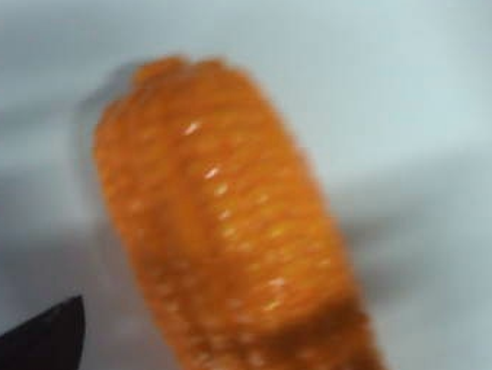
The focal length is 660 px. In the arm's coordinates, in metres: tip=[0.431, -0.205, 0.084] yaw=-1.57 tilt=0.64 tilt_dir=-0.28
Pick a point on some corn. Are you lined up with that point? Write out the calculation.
Corn: pixel (255, 297)
Where the gripper would land, going straight down: (275, 322)
Error right in the image ~ -0.005 m
Error up in the image ~ 0.006 m
Image right, in the arm's axes = (cos(yaw), sin(yaw)) = (cos(-1.57), sin(-1.57)) = (0.001, -1.000)
Image up, in the arm's axes = (-sin(yaw), cos(yaw)) = (1.000, 0.001)
Move = error right * image right + error up * image up = -0.005 * (0.001, -1.000) + 0.006 * (1.000, 0.001) = (0.006, 0.005) m
Goal = tip + move = (0.431, -0.205) + (0.006, 0.005) = (0.437, -0.200) m
Length of the move = sqrt(0.006**2 + 0.005**2) = 0.008 m
Lined up (within 0.02 m)? 0.008 < 0.02, so yes
